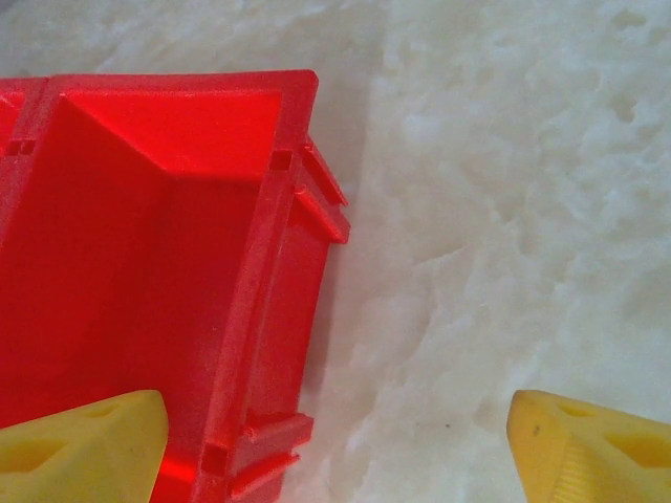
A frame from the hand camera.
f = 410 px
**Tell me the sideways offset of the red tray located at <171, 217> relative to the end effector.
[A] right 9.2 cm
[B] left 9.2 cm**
B

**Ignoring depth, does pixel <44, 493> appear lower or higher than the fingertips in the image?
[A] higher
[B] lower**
B

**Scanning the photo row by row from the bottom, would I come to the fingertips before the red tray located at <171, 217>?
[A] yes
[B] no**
A

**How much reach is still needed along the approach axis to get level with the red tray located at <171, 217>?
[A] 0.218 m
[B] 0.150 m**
B

